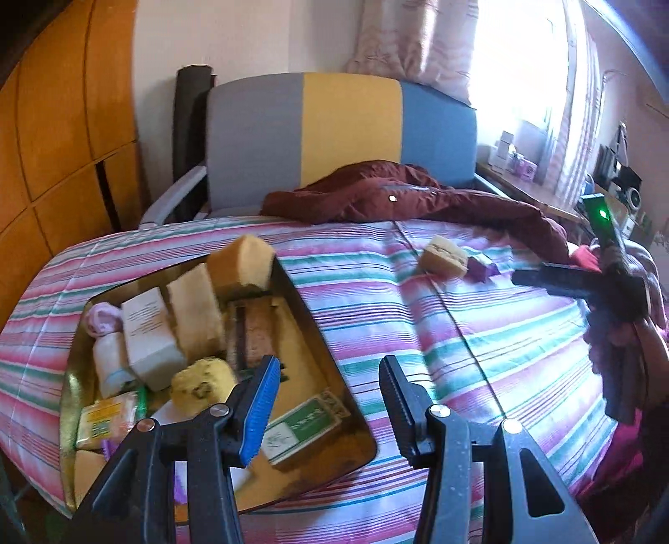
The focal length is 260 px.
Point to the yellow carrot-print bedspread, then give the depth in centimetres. yellow carrot-print bedspread not visible
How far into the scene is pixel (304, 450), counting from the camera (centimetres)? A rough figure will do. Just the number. 16
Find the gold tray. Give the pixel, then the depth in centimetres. (305, 363), 25 centimetres
